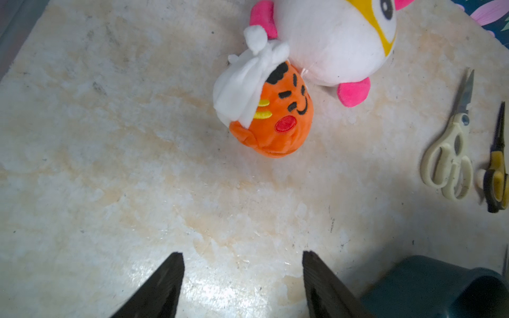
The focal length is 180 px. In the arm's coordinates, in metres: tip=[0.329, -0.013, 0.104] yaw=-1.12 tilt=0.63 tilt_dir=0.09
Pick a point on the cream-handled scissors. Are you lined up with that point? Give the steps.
Cream-handled scissors: pixel (453, 164)
Going straight down, the gripper lands at: (224, 222)
Offset right in the image ≈ 0.321 m
Offset up in the image ≈ 0.059 m
Image right, in the arm's axes = (cos(yaw), sin(yaw)) = (cos(-1.12), sin(-1.12)) = (0.436, -0.900)
Image up, in the arm's axes = (-sin(yaw), cos(yaw)) = (0.900, 0.436)
Move = offset right × image right + offset up × image up = 0.321 × (0.436, -0.900) + 0.059 × (0.900, 0.436) = (0.193, -0.263) m
New position = tip + move = (0.329, -0.013) + (0.193, -0.263) = (0.522, -0.276) m
Length of the move = √(0.193² + (-0.263)²) = 0.326 m
Lined up (within 0.02 m)? 0.326 ≥ 0.02, so no
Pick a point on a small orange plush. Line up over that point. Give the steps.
Small orange plush: pixel (276, 134)
Going straight down, the gripper lands at: (224, 222)
Offset right in the image ≈ 0.034 m
Offset up in the image ≈ 0.076 m
Image right, in the arm's axes = (cos(yaw), sin(yaw)) = (cos(-1.12), sin(-1.12)) = (0.436, -0.900)
Image up, in the arm's axes = (-sin(yaw), cos(yaw)) = (0.900, 0.436)
Move = offset right × image right + offset up × image up = 0.034 × (0.436, -0.900) + 0.076 × (0.900, 0.436) = (0.083, 0.003) m
New position = tip + move = (0.329, -0.013) + (0.083, 0.003) = (0.412, -0.010) m
Length of the move = √(0.083² + 0.003²) = 0.083 m
Already lined up (within 0.02 m)? 0.083 ≥ 0.02, so no
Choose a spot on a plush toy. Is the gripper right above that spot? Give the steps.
Plush toy: pixel (262, 100)
Going straight down, the gripper lands at: (224, 222)
Offset right in the image ≈ 0.020 m
Offset up in the image ≈ 0.098 m
Image right, in the arm's axes = (cos(yaw), sin(yaw)) = (cos(-1.12), sin(-1.12)) = (0.436, -0.900)
Image up, in the arm's axes = (-sin(yaw), cos(yaw)) = (0.900, 0.436)
Move = offset right × image right + offset up × image up = 0.020 × (0.436, -0.900) + 0.098 × (0.900, 0.436) = (0.097, 0.025) m
New position = tip + move = (0.329, -0.013) + (0.097, 0.025) = (0.426, 0.012) m
Length of the move = √(0.097² + 0.025²) = 0.100 m
Lined up (within 0.02 m)? 0.100 ≥ 0.02, so no
